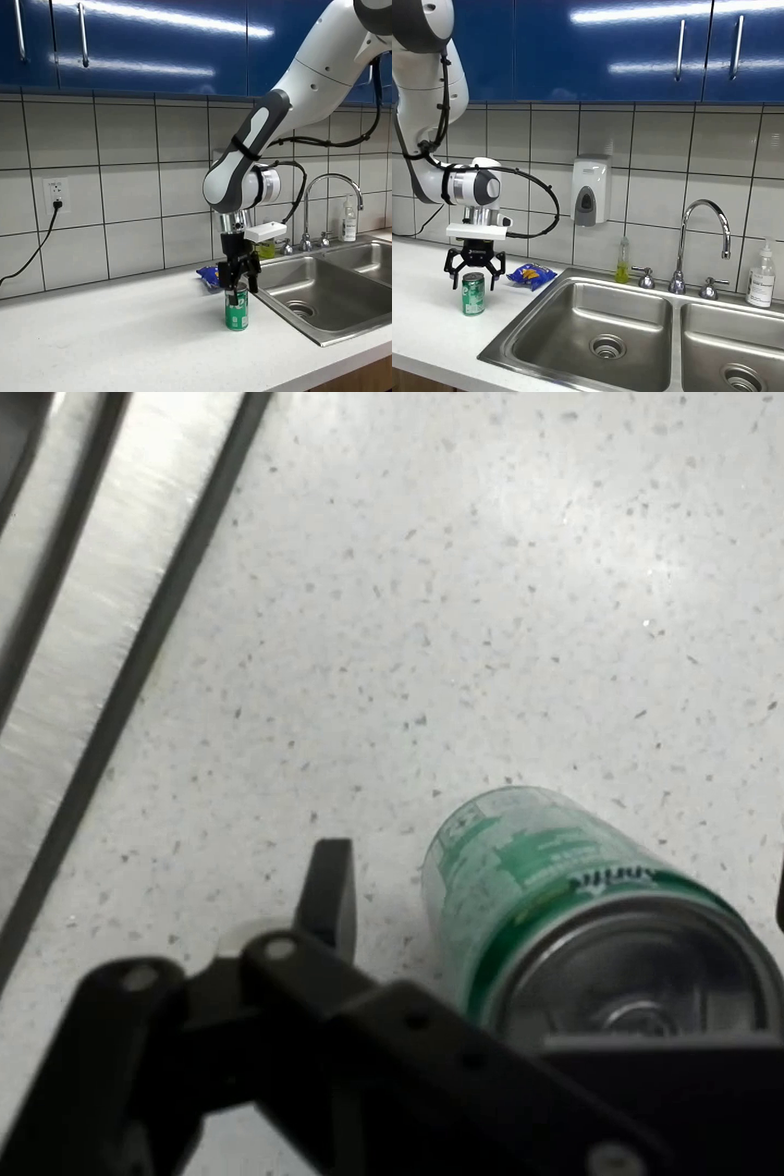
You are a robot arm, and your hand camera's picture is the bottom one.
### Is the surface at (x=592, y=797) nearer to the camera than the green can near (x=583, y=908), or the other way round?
green can near (x=583, y=908)

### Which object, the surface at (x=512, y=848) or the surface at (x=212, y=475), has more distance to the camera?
surface at (x=212, y=475)

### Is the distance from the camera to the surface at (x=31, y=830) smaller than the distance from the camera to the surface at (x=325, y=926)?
No

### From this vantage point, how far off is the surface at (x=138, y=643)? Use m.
0.211

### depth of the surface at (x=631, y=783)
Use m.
0.239

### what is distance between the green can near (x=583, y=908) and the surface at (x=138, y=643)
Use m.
0.134

